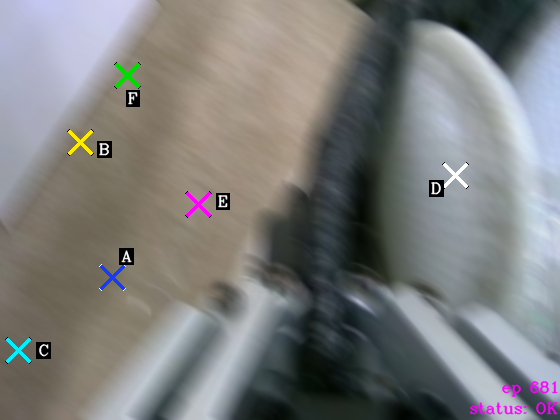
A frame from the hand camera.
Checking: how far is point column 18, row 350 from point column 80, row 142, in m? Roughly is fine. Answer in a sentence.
Between point column 18, row 350 and point column 80, row 142, the distance is 0.24 metres.
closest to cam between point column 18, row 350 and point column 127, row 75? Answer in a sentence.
In the depth comparison of point column 18, row 350 and point column 127, row 75, the closer one is point column 18, row 350.
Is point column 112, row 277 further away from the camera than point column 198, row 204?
no
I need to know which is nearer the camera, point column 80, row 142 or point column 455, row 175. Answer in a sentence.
Looking at point column 80, row 142 and point column 455, row 175, what sits nearer the lens is point column 455, row 175.
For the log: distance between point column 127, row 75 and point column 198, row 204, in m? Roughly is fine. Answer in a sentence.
In the real scene, point column 127, row 75 and point column 198, row 204 are separated by 0.23 metres, point to point.
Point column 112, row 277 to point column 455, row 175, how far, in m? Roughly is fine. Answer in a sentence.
The segment joining point column 112, row 277 and point column 455, row 175 has a length of 0.45 metres.
